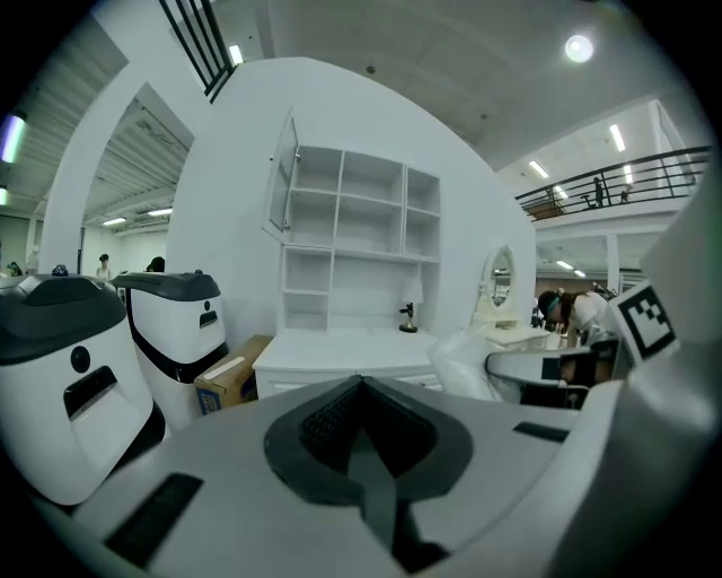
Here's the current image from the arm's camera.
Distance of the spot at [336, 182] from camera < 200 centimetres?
Yes.
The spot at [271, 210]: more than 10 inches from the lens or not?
Yes.
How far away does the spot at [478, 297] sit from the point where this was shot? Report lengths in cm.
About 149.0 centimetres.
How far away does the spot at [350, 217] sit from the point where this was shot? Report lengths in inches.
About 47.0 inches.
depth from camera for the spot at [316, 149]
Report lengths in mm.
About 890 millimetres.
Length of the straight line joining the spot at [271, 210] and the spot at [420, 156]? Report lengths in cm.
About 142.8 centimetres.
